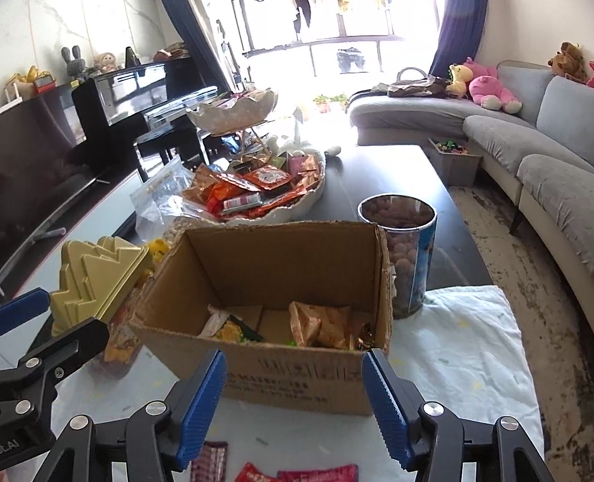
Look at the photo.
Under 3 meters from the camera, the surface at (98,219)?
Yes
What depth does the camera see the surface at (380,88) at? Round it. Tell me briefly.
The camera sees the surface at (380,88) at a depth of 1.8 meters.
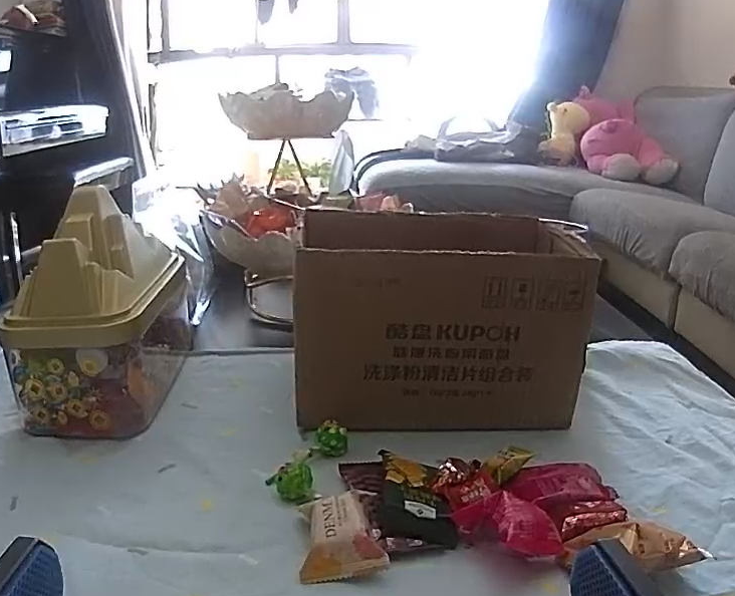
Under 5.7 meters from the camera, the surface at (95,105)?
Yes
What depth does the camera see the surface at (243,382) at? Round it. Tell me briefly.
The camera sees the surface at (243,382) at a depth of 0.6 meters.
